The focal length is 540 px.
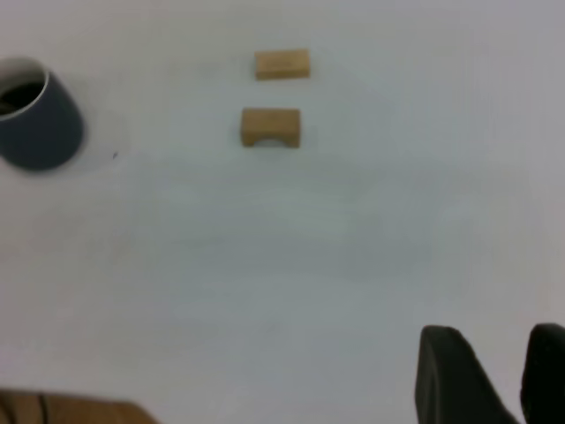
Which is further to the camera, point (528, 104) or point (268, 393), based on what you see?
point (528, 104)

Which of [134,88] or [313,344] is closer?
[313,344]

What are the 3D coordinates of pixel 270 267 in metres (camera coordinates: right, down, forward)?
(-0.007, 0.048, 0.508)

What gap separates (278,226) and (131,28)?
0.323 metres

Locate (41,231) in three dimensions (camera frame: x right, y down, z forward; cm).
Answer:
(-23.1, 1.4, 53.0)

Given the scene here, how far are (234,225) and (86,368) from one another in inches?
7.22

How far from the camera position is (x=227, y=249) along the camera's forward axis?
20.36 inches

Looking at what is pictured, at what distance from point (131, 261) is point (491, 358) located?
336 millimetres

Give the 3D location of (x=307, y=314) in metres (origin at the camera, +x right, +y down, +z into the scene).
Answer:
(0.027, 0.089, 0.485)

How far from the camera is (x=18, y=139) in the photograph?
0.512 m

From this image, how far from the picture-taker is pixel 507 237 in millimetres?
518

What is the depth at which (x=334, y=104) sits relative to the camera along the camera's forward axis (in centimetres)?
59.7

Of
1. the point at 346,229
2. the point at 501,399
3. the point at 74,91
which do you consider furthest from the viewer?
the point at 74,91

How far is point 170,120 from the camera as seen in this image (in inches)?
23.27

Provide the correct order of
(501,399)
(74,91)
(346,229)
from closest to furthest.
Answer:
(501,399) < (346,229) < (74,91)

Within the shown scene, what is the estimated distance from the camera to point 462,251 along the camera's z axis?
512mm

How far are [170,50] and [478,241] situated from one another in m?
0.405

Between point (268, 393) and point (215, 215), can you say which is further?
point (215, 215)

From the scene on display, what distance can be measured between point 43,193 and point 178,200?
0.138m

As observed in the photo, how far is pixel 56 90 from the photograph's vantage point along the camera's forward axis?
527mm

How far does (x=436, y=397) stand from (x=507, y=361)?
16.28 inches

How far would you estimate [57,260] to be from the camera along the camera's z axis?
51.5cm

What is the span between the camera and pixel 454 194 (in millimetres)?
541
